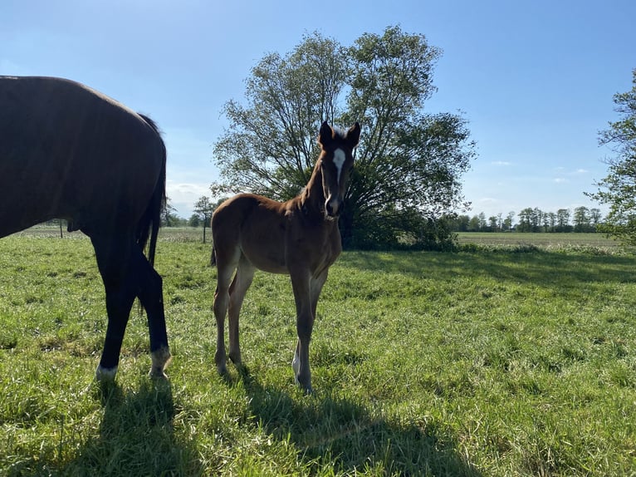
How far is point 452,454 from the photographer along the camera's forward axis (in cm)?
224

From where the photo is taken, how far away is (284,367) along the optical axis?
407 centimetres

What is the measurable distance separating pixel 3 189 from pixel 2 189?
0.01 meters

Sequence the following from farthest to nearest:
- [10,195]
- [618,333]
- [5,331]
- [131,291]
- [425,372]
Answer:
[618,333], [5,331], [425,372], [131,291], [10,195]

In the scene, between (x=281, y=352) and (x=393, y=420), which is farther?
(x=281, y=352)

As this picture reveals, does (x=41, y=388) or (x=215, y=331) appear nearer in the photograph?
(x=41, y=388)

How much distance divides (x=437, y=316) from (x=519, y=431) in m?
4.82

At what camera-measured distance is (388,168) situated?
23438 mm

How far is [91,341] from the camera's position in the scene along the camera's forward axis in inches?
181

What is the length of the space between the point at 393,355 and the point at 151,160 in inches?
139

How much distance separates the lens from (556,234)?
72.8 m

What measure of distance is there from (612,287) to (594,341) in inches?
243

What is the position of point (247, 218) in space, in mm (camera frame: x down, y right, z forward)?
(-230, -827, 4234)

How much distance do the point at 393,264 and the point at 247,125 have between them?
50.3ft

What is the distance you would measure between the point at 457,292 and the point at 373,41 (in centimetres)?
1983

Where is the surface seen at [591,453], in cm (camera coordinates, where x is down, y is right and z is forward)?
(137, 174, 229)

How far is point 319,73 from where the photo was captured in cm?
2352

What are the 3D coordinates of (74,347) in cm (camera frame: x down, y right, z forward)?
(135, -301, 443)

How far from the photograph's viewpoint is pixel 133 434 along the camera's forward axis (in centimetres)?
228

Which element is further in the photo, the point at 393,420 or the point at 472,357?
the point at 472,357

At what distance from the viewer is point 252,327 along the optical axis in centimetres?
599

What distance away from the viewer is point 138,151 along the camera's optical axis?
10.1ft

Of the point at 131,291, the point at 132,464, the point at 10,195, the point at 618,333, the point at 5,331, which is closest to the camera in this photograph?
the point at 132,464
